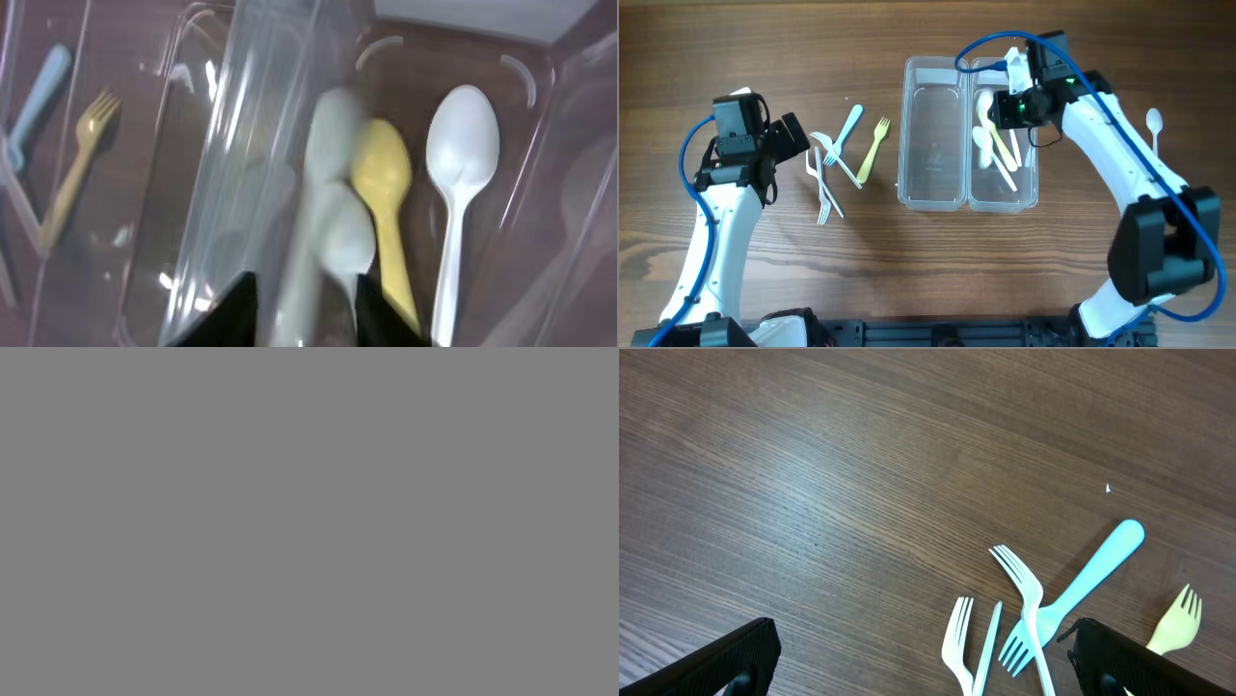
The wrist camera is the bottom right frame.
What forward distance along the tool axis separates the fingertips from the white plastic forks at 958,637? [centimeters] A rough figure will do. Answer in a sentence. The forward offset of the white plastic forks at 958,637 from the gripper's fingertips along the gripper's pointing direction is 10 cm.
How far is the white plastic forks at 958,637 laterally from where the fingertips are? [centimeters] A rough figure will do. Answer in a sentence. The lateral offset of the white plastic forks at 958,637 from the gripper fingertips is 2 cm to the right.
